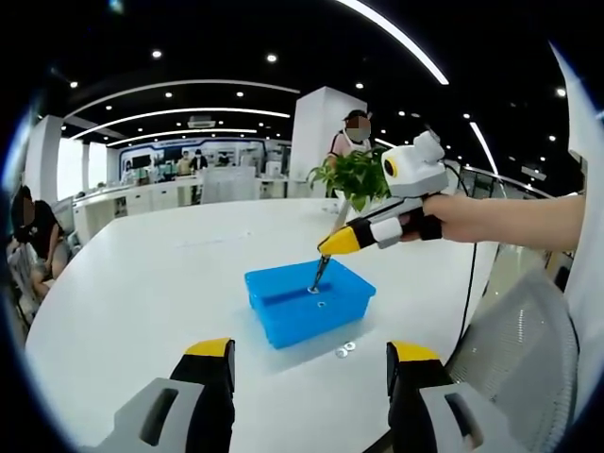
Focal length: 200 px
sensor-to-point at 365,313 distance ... 311 millimeters
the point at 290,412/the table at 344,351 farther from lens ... the table at 344,351
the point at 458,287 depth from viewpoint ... 396 millimeters
